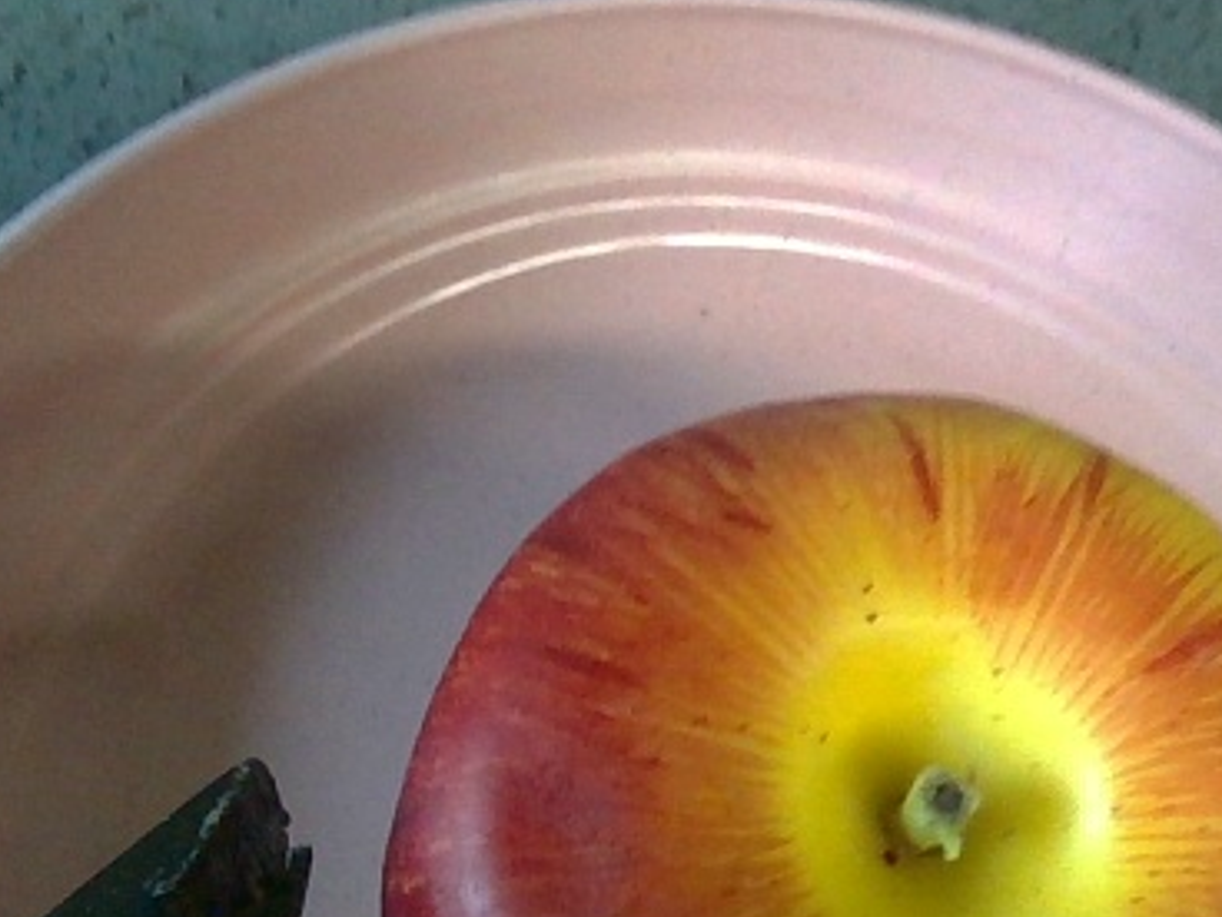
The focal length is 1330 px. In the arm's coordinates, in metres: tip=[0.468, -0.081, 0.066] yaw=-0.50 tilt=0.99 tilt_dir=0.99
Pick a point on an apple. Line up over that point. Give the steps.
Apple: at (888, 845)
Spot straight below the gripper: (816, 779)
Error right in the picture ≈ -0.001 m
Error up in the picture ≈ -0.009 m
Picture right, in the arm's axes = (cos(yaw), sin(yaw)) = (cos(-0.50), sin(-0.50)) = (0.878, -0.479)
Picture up, in the arm's axes = (-sin(yaw), cos(yaw)) = (0.479, 0.878)
Move = error right × picture right + error up × picture up = -0.001 × (0.878, -0.479) + (-0.009) × (0.479, 0.878) = (-0.005, -0.007) m
Target = tip + move = (0.468, -0.081) + (-0.005, -0.007) = (0.463, -0.088) m
Distance to move = √((-0.005)² + (-0.007)²) = 0.009 m
Already lined up (within 0.02 m)? 0.009 < 0.02, so yes
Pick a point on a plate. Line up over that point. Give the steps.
Plate: at (137, 416)
Spot straight below the gripper: (816, 779)
Error right in the picture ≈ -0.064 m
Error up in the picture ≈ 0.042 m
Picture right, in the arm's axes = (cos(yaw), sin(yaw)) = (cos(-0.50), sin(-0.50)) = (0.878, -0.479)
Picture up, in the arm's axes = (-sin(yaw), cos(yaw)) = (0.479, 0.878)
Move = error right × picture right + error up × picture up = -0.064 × (0.878, -0.479) + 0.042 × (0.479, 0.878) = (-0.036, 0.068) m
Target = tip + move = (0.468, -0.081) + (-0.036, 0.068) = (0.432, -0.013) m
Distance to move = √((-0.036)² + 0.068²) = 0.077 m
Already lined up (within 0.02 m)? 0.077 ≥ 0.02, so no
